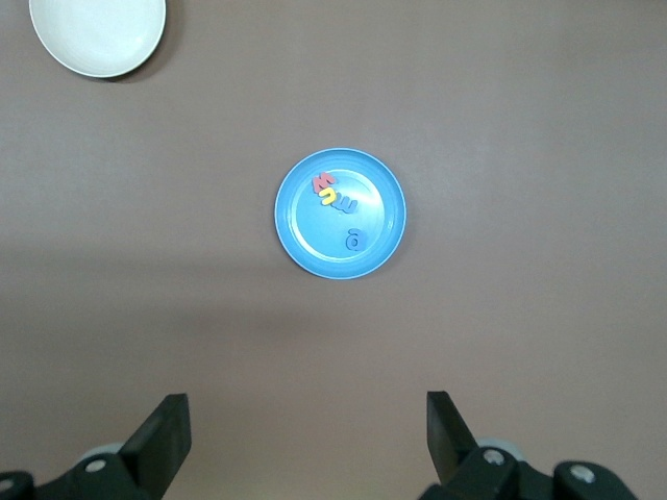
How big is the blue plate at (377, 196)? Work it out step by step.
Actual size ~ 20.1 cm
Edge pixels: (274, 214), (406, 214)
Apparent size = 406 - 274 = 132 px
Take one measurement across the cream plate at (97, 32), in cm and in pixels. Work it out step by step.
Actual size ~ 17.4 cm
Edge pixels: (40, 39), (159, 39)
Apparent size = 159 - 40 = 119 px
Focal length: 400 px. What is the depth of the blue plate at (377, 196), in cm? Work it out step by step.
Distance from the camera = focal length * actual size / apparent size = 400 * 20.1 / 132 = 60.9 cm
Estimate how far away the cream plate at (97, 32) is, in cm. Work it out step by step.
Distance from the camera = focal length * actual size / apparent size = 400 * 17.4 / 119 = 58.5 cm
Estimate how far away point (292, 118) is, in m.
0.618
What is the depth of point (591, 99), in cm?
60.6
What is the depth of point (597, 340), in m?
0.643
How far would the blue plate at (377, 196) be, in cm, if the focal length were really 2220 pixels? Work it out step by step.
Distance from the camera = focal length * actual size / apparent size = 2220 * 20.1 / 132 = 338.0 cm
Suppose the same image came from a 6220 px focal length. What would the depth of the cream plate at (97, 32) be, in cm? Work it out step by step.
Distance from the camera = focal length * actual size / apparent size = 6220 * 17.4 / 119 = 909.5 cm
